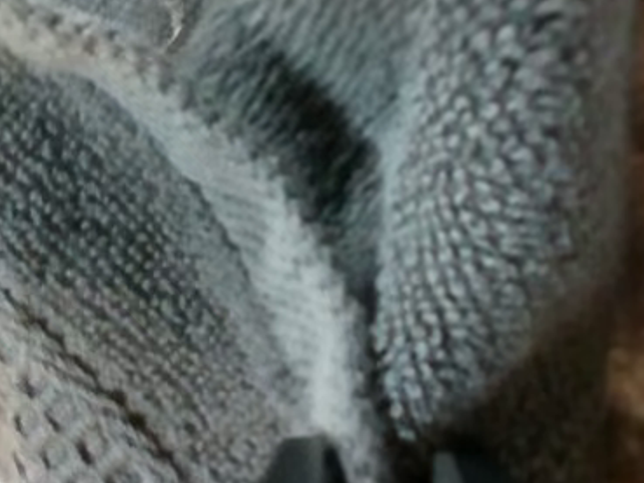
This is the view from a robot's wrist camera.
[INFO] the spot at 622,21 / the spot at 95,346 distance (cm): 7
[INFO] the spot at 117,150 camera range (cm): 13
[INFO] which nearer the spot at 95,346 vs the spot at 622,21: spot at 622,21
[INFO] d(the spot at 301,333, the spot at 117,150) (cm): 3
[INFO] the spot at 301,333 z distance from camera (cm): 12
